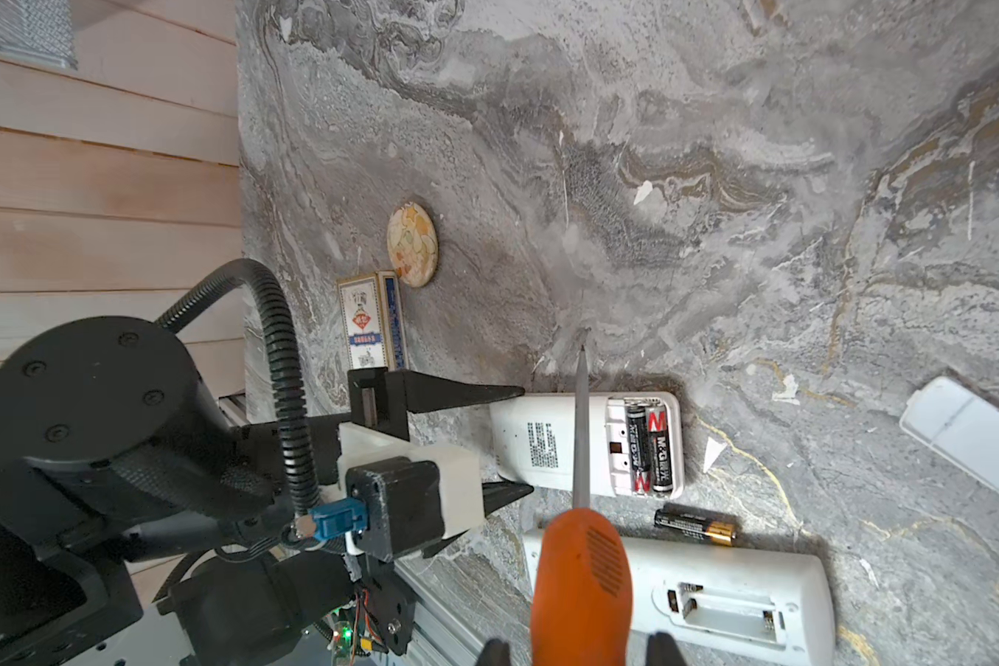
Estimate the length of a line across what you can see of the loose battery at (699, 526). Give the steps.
Physical span ≈ 4.3 cm
Endpoints: (655, 515), (734, 535)
Apparent span = √((734 − 655)² + (535 − 515)²) = 81 px
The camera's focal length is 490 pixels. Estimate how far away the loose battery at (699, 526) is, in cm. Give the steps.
Distance = focal length × physical span ÷ apparent span = 490 × 4.3 ÷ 81 = 26.0 cm
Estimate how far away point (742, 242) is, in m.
0.23
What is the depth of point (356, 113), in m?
0.39
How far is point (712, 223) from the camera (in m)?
0.24
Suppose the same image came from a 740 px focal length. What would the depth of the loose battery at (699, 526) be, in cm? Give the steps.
Distance = focal length × physical span ÷ apparent span = 740 × 4.3 ÷ 81 = 39.3 cm
